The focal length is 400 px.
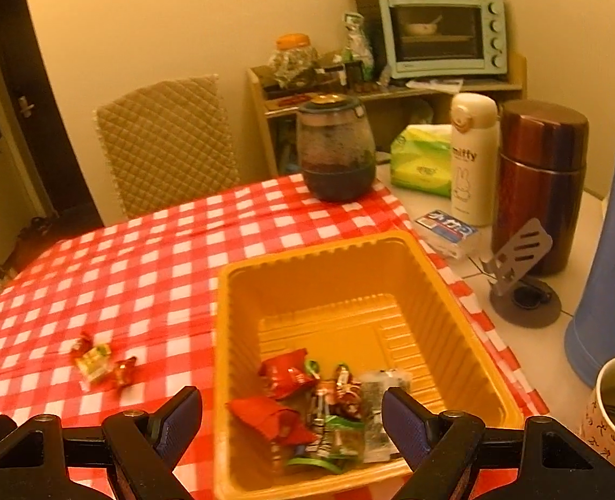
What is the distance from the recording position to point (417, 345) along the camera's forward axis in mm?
382

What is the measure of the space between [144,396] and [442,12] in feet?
4.375

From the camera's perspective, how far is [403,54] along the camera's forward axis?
1.151 metres

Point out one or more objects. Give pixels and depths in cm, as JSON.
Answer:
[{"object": "white bottle", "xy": [472, 156], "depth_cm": 49.6}, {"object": "brown metal flask", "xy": [537, 178], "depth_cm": 39.2}, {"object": "orange tray", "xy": [239, 303], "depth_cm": 41.3}]

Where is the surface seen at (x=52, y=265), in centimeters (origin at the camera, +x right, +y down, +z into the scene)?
(-48.8, 1.8, 66.1)

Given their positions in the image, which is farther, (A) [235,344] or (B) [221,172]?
(B) [221,172]

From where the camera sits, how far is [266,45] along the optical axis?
4.363 feet

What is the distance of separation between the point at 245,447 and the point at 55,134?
3.305 metres

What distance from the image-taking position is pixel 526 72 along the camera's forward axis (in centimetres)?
113.3

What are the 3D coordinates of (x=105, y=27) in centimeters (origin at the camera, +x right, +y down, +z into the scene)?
(-71.7, -84.2, 117.8)

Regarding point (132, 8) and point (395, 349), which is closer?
point (395, 349)

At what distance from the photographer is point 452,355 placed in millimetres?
319

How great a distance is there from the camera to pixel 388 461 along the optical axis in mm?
273

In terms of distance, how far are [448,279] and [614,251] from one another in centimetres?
21.5

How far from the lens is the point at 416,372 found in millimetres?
355

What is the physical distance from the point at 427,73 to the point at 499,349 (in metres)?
1.076

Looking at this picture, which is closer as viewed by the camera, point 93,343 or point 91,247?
point 93,343

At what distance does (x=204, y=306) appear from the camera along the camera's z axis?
0.486 m
